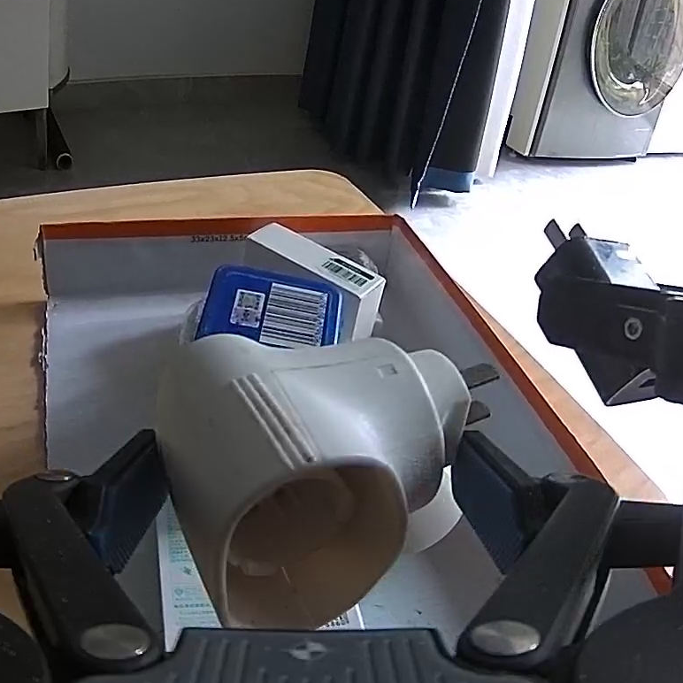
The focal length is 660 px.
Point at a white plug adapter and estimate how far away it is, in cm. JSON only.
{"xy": [308, 451], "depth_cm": 10.4}
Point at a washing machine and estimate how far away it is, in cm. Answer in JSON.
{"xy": [635, 60], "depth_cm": 164.5}
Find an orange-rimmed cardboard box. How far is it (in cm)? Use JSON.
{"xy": [514, 397], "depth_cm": 30.9}
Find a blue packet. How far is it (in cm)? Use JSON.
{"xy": [272, 303], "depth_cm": 27.4}
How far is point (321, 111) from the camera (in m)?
1.64
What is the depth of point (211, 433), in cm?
11.2
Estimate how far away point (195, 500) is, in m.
0.11
